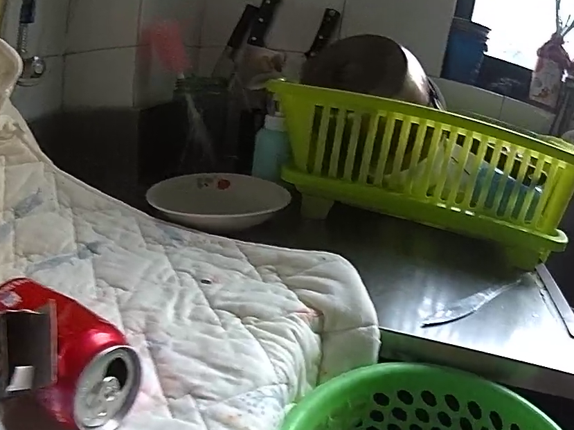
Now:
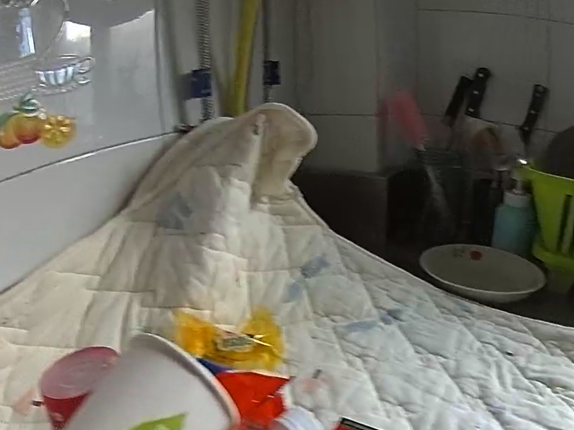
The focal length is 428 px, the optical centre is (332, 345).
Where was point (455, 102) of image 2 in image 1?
[239, 31]
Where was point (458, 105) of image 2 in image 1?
[242, 35]
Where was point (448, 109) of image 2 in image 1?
[230, 40]
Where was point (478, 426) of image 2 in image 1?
hidden
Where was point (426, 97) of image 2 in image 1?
[209, 29]
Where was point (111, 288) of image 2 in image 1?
out of view
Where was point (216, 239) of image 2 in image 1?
out of view
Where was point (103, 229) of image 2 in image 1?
out of view
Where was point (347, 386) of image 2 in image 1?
hidden
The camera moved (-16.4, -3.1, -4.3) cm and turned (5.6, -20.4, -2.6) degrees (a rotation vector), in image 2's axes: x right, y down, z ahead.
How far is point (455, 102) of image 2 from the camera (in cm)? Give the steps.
In image 1: (239, 31)
Lens distortion: too large to triangulate
Depth ~ 75.9 cm
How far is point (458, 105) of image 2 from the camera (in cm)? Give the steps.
In image 1: (242, 35)
Lens distortion: too large to triangulate
Depth ~ 76.3 cm
